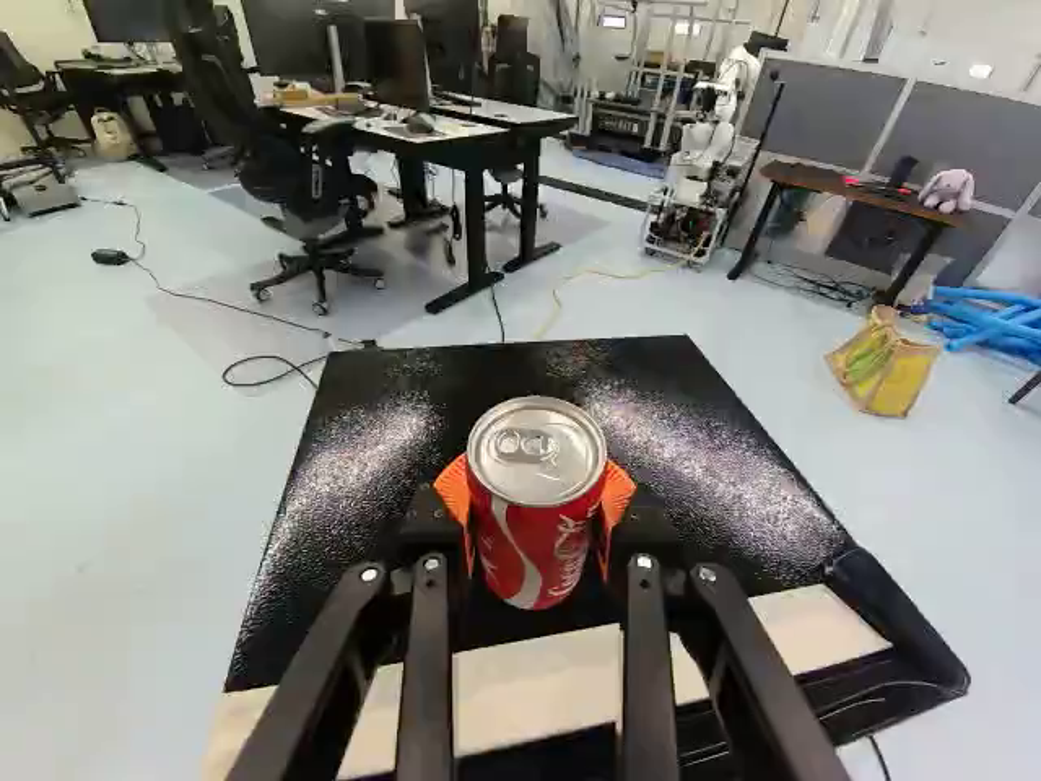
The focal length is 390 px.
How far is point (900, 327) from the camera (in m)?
2.351
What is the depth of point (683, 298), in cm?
242.2
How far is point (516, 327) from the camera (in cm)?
200.8
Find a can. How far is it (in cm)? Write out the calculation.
Position in the image: (537, 451)
Edges: (472, 503), (599, 503)
Apparent span = 599 − 472 = 127 px
True span ≈ 4.9 cm
Distance from the camera = focal length × true span / apparent span = 390 × 4.9 / 127 = 15.0 cm
